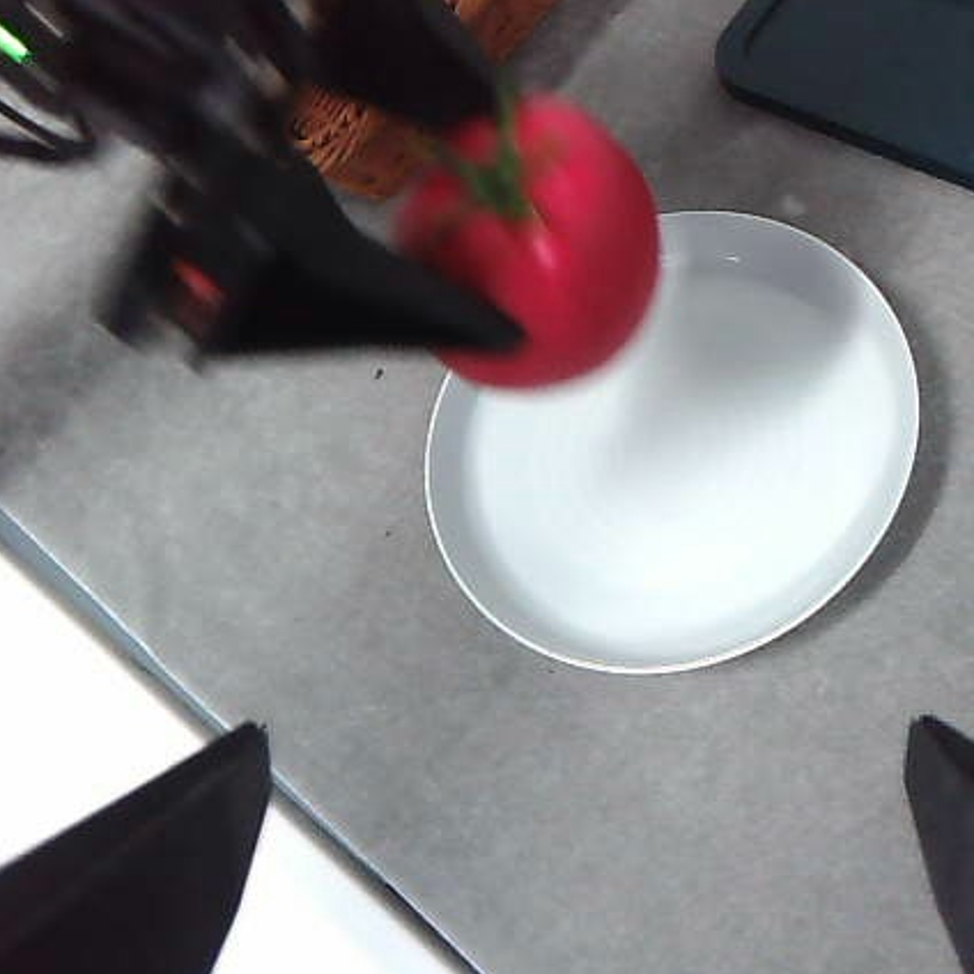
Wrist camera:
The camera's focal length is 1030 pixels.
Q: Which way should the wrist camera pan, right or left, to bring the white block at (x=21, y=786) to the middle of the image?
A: left
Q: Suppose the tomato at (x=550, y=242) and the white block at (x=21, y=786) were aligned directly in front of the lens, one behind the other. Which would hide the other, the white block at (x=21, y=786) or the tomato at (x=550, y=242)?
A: the tomato
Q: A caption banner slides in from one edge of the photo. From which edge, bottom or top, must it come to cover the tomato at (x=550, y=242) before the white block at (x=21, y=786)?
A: top
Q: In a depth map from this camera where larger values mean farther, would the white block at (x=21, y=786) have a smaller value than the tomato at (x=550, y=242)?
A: no
